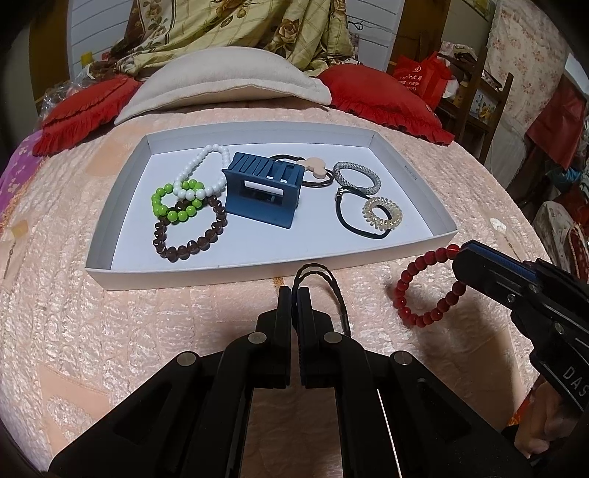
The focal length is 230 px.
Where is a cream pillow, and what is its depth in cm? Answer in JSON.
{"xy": [225, 73], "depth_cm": 32.0}
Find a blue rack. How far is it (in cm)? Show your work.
Position in the image: (260, 203)
Edges: (227, 182), (298, 197)
Size in the image = √((298 − 227)² + (197 − 182)²) = 73 px
True size ≈ 6.0 cm
Depth = focal length × true size / size in the image = 230 × 6.0 / 73 = 18.9 cm
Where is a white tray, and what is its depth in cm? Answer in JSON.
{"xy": [250, 249], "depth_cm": 18.0}
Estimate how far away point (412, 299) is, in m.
0.17
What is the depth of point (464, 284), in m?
0.10
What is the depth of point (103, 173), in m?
0.22
